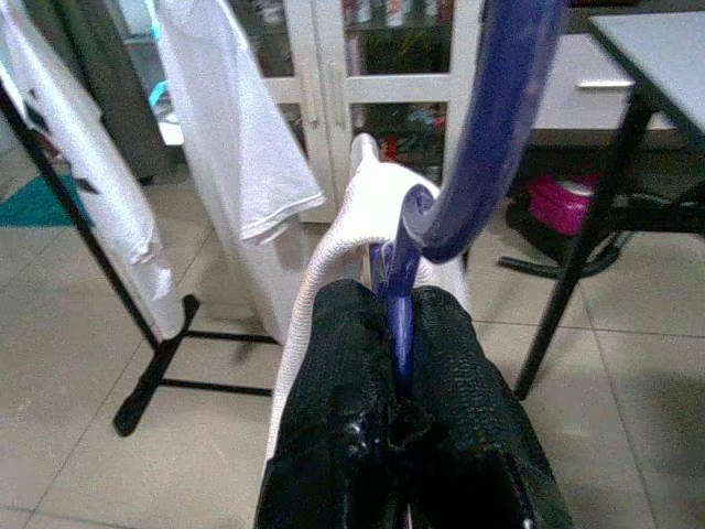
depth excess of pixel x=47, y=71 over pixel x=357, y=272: 353 millimeters
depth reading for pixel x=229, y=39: 434 millimeters
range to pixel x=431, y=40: 952 millimeters
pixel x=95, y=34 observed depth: 1276 millimeters
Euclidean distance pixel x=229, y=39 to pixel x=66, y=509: 865 millimeters
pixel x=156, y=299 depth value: 700 millimeters
